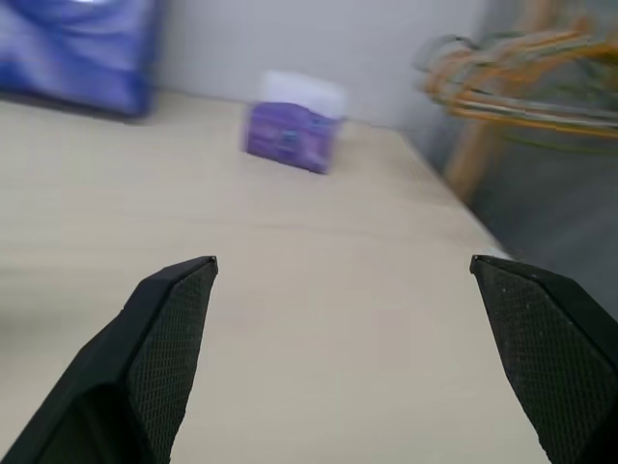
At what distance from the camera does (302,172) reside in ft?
1.668

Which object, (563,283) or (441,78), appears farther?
(441,78)

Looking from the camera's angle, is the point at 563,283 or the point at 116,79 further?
the point at 116,79

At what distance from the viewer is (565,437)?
0.217ft

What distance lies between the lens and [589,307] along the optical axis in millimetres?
69

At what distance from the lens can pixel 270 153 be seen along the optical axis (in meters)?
0.519

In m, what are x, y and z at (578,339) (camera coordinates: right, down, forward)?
(0.047, 0.018, 0.065)

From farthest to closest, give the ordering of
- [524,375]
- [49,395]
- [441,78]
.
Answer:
[441,78] > [524,375] > [49,395]

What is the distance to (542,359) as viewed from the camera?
0.242ft

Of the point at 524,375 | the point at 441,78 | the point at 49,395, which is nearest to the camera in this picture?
the point at 49,395

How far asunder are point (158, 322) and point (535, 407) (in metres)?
0.074

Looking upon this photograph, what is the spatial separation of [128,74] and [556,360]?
57.9 centimetres

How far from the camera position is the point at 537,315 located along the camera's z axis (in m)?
0.076

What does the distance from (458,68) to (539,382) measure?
42.6cm

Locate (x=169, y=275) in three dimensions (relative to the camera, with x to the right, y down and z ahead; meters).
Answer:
(-0.029, 0.009, 0.082)

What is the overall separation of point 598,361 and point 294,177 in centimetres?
44.3

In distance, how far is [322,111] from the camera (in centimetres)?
53.6

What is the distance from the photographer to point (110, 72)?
0.488 m

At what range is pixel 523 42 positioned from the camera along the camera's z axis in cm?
42.7

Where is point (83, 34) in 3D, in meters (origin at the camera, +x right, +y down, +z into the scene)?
(-0.275, -0.247, 0.469)

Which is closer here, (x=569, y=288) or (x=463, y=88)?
(x=569, y=288)
